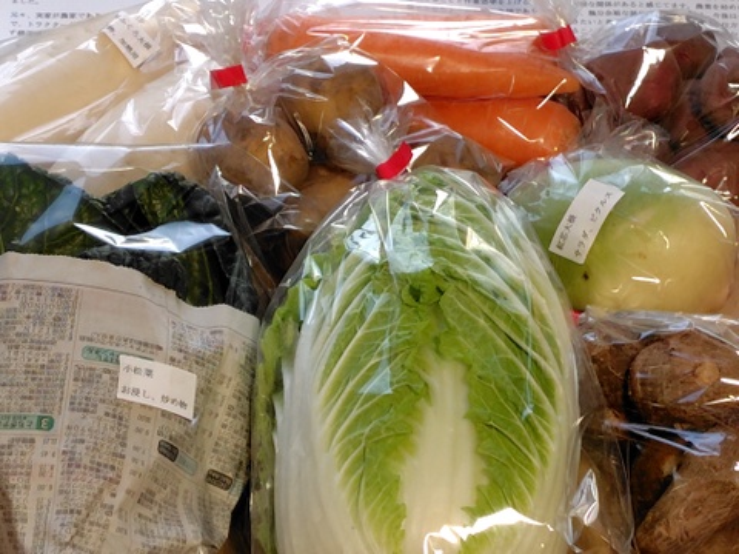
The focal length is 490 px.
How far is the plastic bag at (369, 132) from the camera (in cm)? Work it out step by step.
Endpoints: (254, 285), (500, 165)
Actual size ≈ 15.0 cm
Size in the image = √((500 − 254)² + (285 − 165)²) = 274 px
Depth = focal length × actual size ÷ size in the image = 490 × 15.0 ÷ 274 = 26.8 cm
